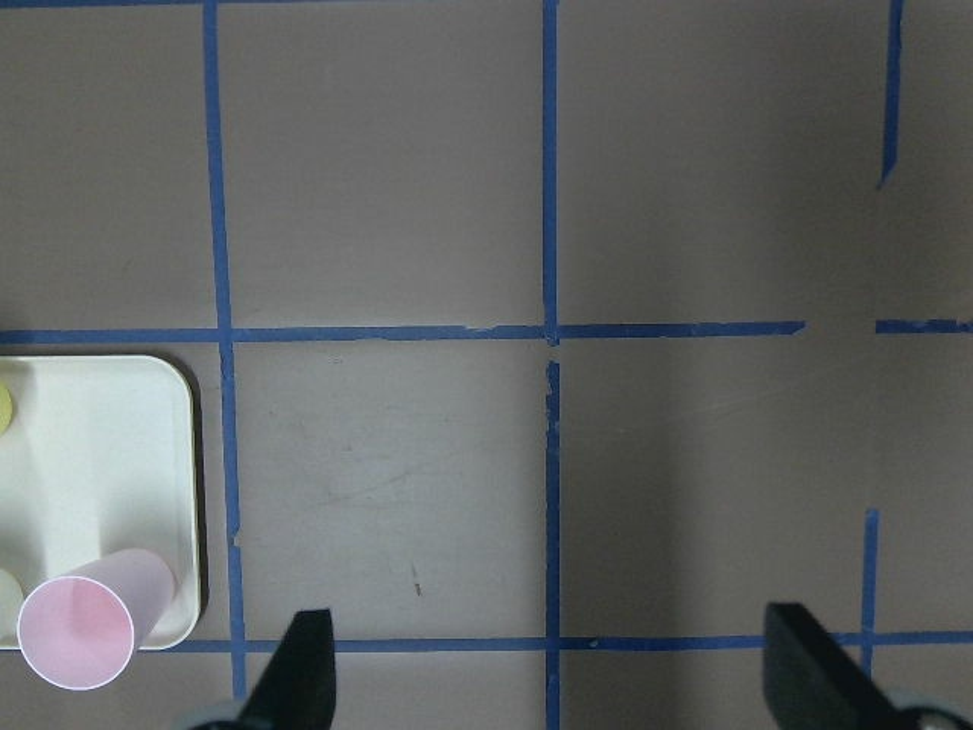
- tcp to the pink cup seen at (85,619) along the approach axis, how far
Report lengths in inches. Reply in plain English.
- In the pointing direction, the distance still to close between the jaws and the pink cup seen at (85,619) is 11.8 in.
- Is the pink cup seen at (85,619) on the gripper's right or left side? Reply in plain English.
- The lateral correction needed for the pink cup seen at (85,619) is to the left.
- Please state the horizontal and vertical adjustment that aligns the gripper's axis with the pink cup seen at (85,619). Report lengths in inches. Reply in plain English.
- The in-plane displacement from the gripper axis to the pink cup seen at (85,619) amounts to 11.4 in left and 5.8 in down.
